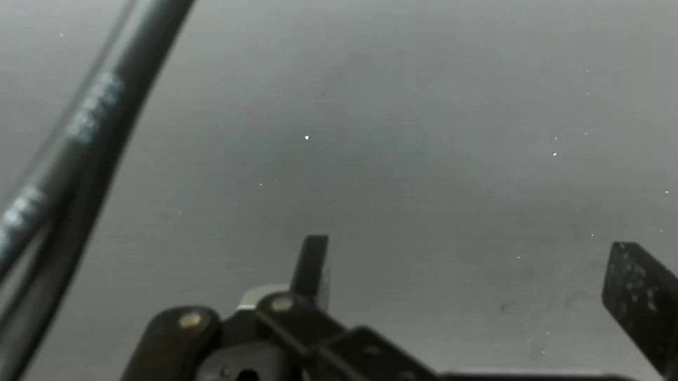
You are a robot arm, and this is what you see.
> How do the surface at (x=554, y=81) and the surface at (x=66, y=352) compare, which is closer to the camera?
surface at (x=554, y=81)
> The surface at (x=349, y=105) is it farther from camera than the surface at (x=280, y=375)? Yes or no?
yes
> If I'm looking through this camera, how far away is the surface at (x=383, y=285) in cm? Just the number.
45.5
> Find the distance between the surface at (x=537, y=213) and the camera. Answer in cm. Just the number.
42.9
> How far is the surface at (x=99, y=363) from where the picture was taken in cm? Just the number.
48.7
